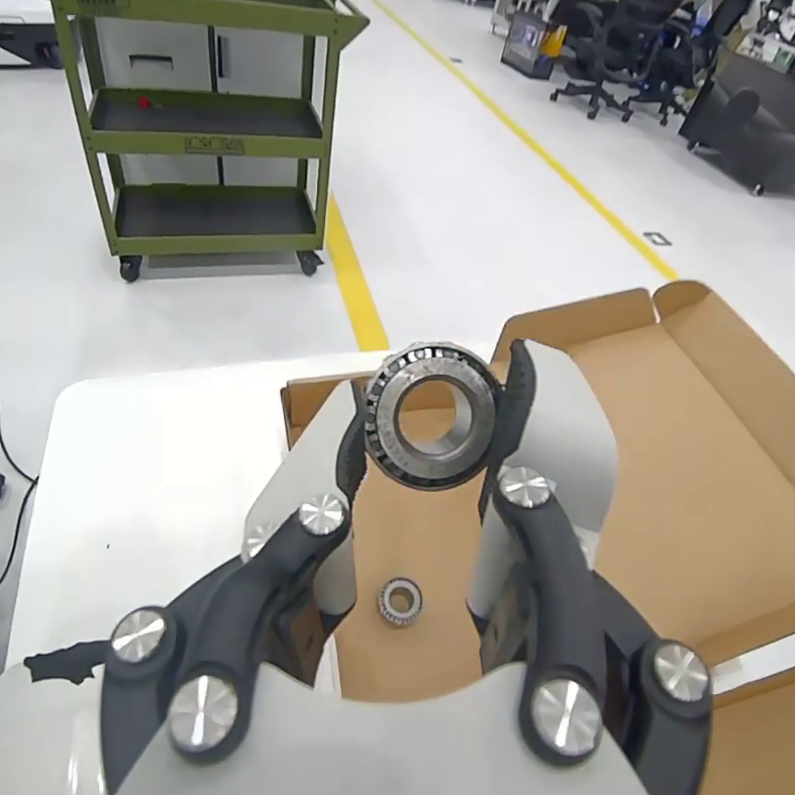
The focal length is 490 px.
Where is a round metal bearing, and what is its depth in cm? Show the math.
Position in the image: (451, 460)
Endpoints: (433, 343), (433, 489)
Size in the image = 489 - 343 = 146 px
True size ≈ 3.7 cm
Depth = focal length · true size / size in the image = 490 · 3.7 / 146 = 12.4 cm
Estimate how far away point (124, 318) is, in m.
1.362
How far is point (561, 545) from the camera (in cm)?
7.7
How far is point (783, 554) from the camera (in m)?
0.375
